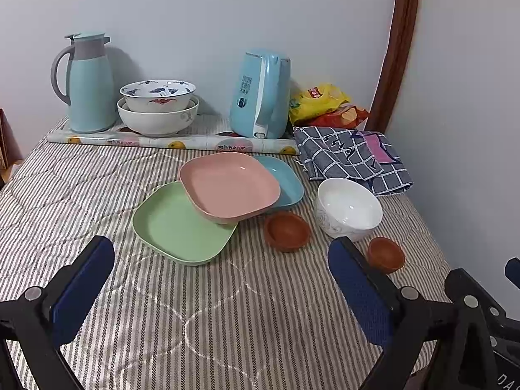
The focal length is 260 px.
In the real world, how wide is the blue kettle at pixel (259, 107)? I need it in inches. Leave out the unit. 5.0
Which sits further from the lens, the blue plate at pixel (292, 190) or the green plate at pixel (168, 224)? blue plate
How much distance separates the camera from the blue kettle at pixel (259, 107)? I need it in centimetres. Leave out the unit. 54.4
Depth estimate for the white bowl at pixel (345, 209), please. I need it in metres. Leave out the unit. 0.420
